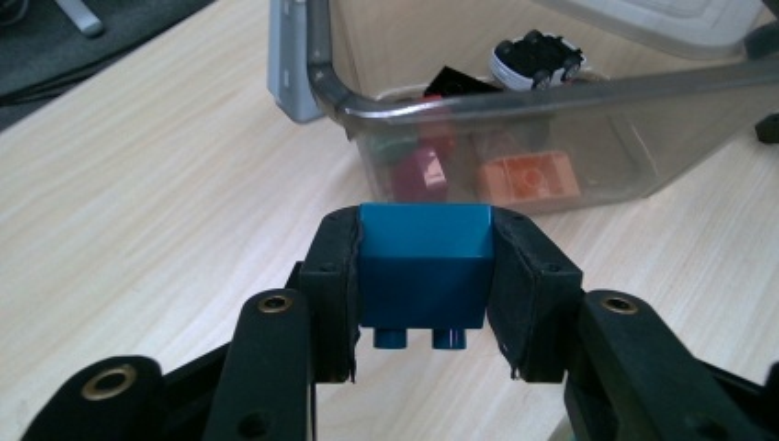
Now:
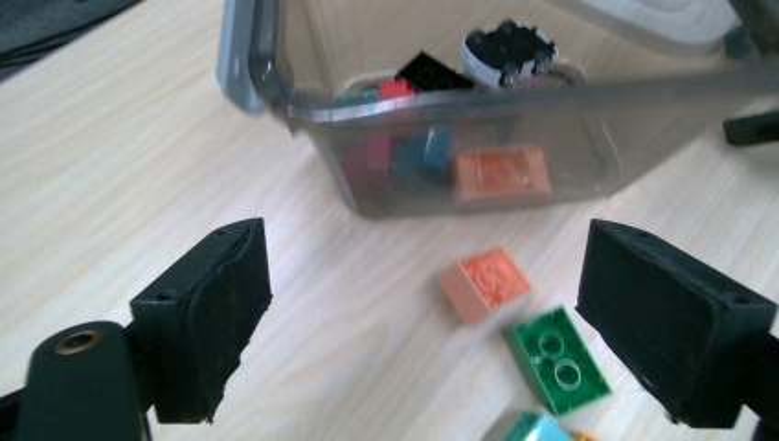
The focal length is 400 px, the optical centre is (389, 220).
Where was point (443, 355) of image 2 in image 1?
[495, 364]
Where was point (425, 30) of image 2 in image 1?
[447, 45]
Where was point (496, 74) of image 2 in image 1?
[529, 80]
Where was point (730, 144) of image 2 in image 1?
[762, 142]
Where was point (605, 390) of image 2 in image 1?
hidden
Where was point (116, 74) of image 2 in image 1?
[146, 98]
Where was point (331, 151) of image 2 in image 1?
[385, 156]
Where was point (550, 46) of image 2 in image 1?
[577, 53]
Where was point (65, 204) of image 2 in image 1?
[100, 226]
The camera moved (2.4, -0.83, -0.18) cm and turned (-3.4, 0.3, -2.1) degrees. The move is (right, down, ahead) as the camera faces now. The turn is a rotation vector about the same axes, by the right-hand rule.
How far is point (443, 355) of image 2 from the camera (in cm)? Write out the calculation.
Match in image 1: (495, 364)
Lens distortion: small
Corrected for the turn = (495, 364) rotated by (3.4, -0.3, 2.1) degrees = (486, 341)
Shift in x = 486 − 443 = 43 px
Pixels from centre = 486 − 389 = 97 px
Depth = (focal length × move right − pixels from centre × move ahead) ÷ shift = (400 × 2.4 − 97 × (-0.18)) ÷ 43 = (960 − (-17.46)) ÷ 43 = 977.46 ÷ 43 = 22.7 cm
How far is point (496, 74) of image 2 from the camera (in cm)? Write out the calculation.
Match in image 1: (529, 80)
Lens distortion: small
Corrected for the turn = (529, 80) rotated by (3.4, -0.3, 2.1) degrees = (535, 58)
Shift in x = 535 − 496 = 39 px
Pixels from centre = 535 − 389 = 146 px
Depth = (focal length × move right − pixels from centre × move ahead) ÷ shift = (400 × 2.4 − 146 × (-0.18)) ÷ 39 = (960 − (-26.28)) ÷ 39 = 986.28 ÷ 39 = 25.3 cm
